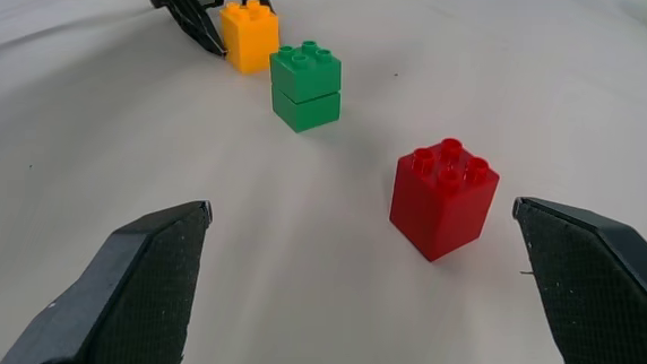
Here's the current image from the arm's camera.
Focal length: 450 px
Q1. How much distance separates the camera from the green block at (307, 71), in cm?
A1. Approx. 24.6 cm

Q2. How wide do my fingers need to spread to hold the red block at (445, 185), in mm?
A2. Approx. 47 mm

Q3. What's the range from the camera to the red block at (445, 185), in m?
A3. Approx. 0.174 m

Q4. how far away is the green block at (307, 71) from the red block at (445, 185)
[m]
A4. Approx. 0.112 m

